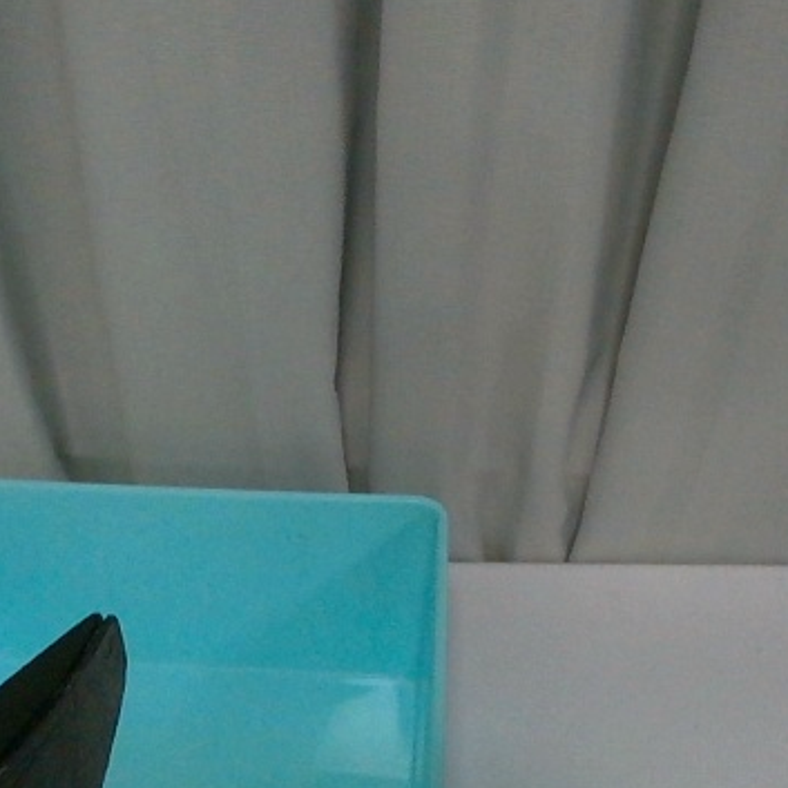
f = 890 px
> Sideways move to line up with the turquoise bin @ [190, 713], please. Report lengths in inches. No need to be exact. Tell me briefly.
Looks like 4 inches left.
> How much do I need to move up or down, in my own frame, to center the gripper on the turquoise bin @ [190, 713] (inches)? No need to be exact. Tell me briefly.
About 10 inches down.
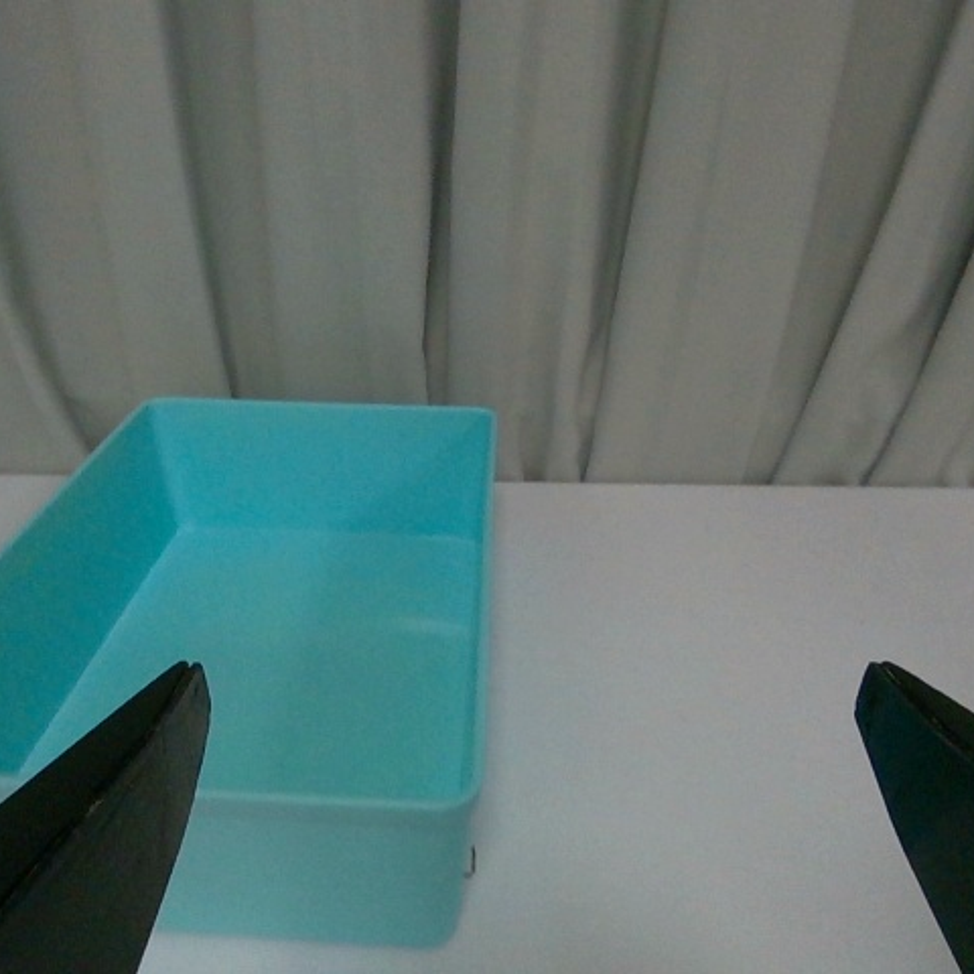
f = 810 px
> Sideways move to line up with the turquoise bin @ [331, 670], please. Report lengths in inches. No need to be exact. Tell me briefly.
Looks like 3 inches left.
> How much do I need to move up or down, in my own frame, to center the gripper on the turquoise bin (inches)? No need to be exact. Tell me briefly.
About 10 inches down.
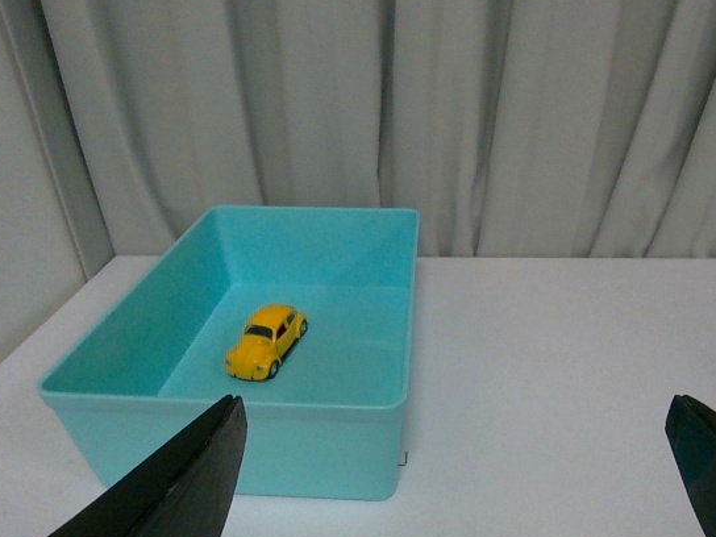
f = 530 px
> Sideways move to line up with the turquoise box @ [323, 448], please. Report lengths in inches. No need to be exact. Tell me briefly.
Looks like 2 inches left.
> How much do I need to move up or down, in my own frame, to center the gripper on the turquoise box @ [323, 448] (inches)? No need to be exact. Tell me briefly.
About 7 inches down.
